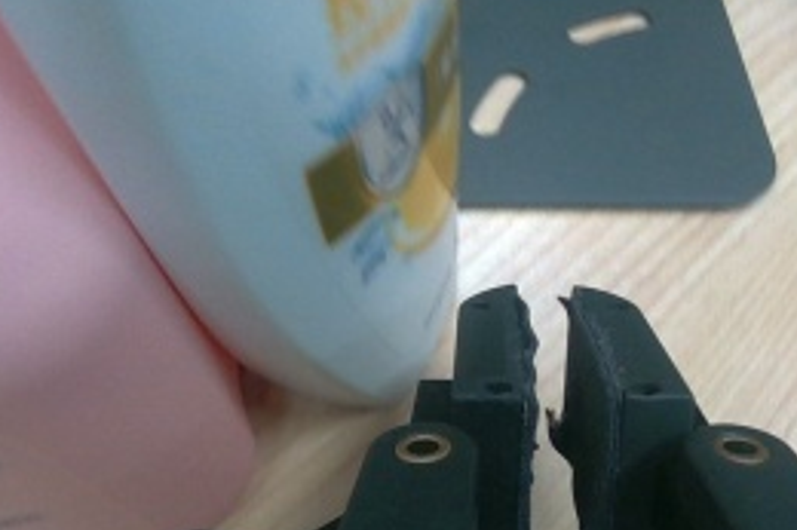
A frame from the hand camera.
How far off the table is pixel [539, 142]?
about 0.0 cm
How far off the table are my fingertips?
about 1.7 cm
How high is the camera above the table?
about 11.8 cm
